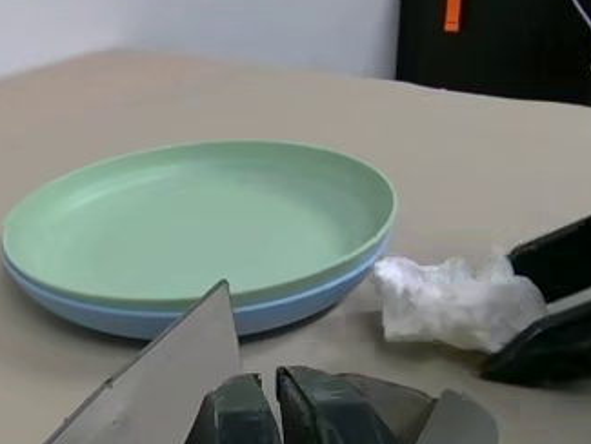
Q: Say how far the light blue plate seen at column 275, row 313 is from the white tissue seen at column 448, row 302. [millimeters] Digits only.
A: 64
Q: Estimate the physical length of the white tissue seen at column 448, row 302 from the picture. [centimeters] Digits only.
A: 5.9
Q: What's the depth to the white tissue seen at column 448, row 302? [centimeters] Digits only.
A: 26.5
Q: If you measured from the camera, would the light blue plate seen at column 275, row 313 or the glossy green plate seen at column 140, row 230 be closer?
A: light blue plate
